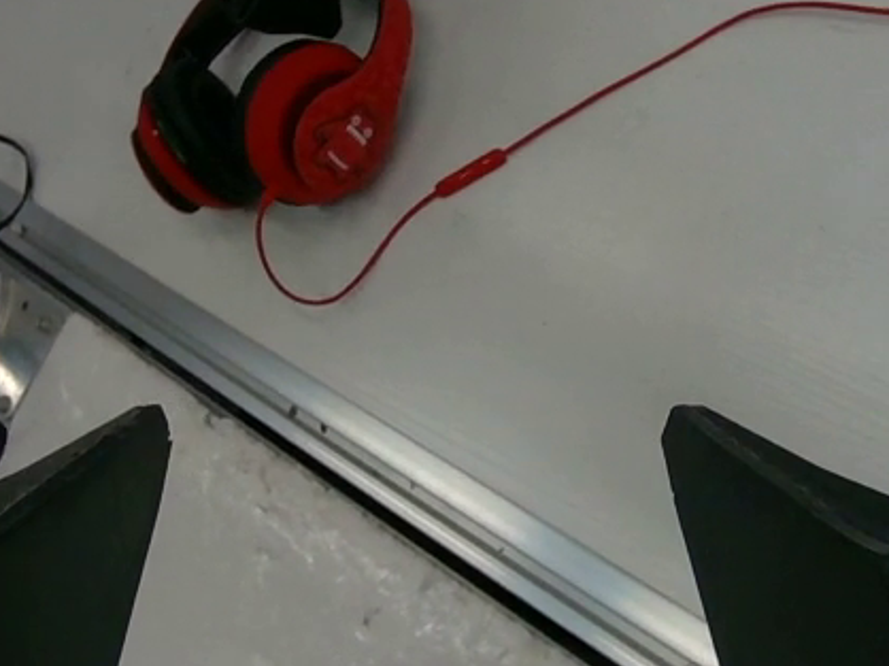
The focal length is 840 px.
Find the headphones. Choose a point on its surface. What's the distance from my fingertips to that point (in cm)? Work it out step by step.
Where the fingertips would meet: pixel (414, 412), depth: about 14.9 cm
Headphones: pixel (303, 135), depth: about 41.5 cm
Forward = object depth - fingertip depth = 41.5 - 14.9 = 26.6 cm
Right of the fingertips: about -5.9 cm
Down from the fingertips: about -9.5 cm
Distance = sqrt(forward^2 + right^2 + down^2) = sqrt(26.6^2 + (-5.9)^2 + (-9.5)^2) = 28.9 cm
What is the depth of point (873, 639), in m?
0.08
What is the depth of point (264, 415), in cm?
47.4
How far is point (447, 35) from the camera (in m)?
0.49
